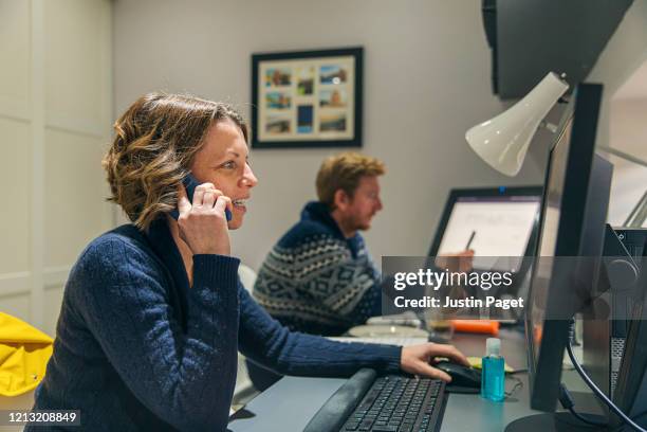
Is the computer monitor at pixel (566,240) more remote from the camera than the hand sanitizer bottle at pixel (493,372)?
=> No
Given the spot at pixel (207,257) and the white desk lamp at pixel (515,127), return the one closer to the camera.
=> The spot at pixel (207,257)
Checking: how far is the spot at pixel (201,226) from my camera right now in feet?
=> 4.2ft
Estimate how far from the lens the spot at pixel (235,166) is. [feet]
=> 4.6ft
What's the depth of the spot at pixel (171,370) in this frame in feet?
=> 4.0ft
